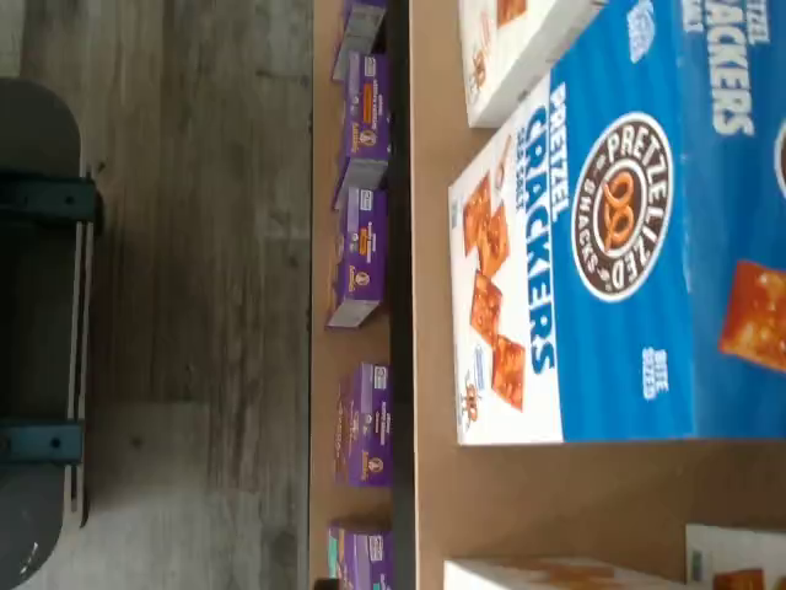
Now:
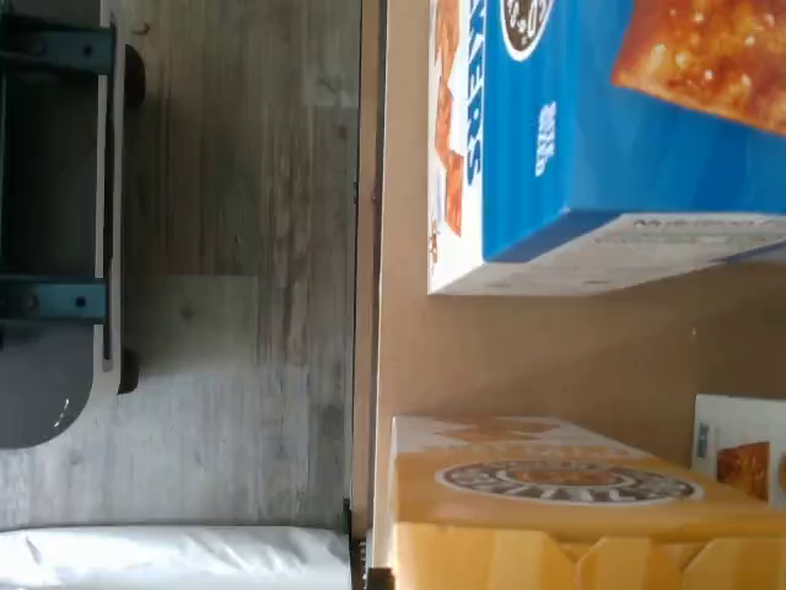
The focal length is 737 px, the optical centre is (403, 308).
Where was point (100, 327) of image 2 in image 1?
[69, 467]
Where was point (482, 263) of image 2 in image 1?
[559, 441]
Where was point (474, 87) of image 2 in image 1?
[539, 299]
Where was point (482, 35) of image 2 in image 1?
[547, 262]
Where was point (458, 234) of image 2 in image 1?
[518, 408]
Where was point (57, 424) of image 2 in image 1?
[24, 570]
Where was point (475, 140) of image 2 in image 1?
[544, 341]
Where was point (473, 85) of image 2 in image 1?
[537, 296]
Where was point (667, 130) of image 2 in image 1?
[759, 383]
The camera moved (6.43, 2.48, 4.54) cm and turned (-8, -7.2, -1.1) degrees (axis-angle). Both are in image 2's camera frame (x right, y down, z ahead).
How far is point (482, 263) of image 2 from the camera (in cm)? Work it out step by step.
Same point in image 1: (559, 441)
Lens distortion: small
With the camera's turn undone = (559, 441) rotated by (8, 7.2, 1.1) degrees = (654, 343)
Disparity in x = 654 - 482 = 172 px
Pixels from centre = 654 - 403 = 251 px
Depth = (focal length * move right - pixels from centre * move ahead) / disparity = (737 * 6.43 - 251 * 4.54) / 172 = (4738.91 - 1139.54) / 172 = 3599.37 / 172 = 20.9 cm
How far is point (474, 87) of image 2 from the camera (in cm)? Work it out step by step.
Same point in image 1: (539, 299)
Lens distortion: small
With the camera's turn undone = (539, 299) rotated by (8, 7.2, 1.1) degrees = (641, 197)
Disparity in x = 641 - 474 = 167 px
Pixels from centre = 641 - 403 = 238 px
Depth = (focal length * move right - pixels from centre * move ahead) / disparity = (737 * 6.43 - 238 * 4.54) / 167 = (4738.91 - 1080.52) / 167 = 3658.39 / 167 = 21.9 cm
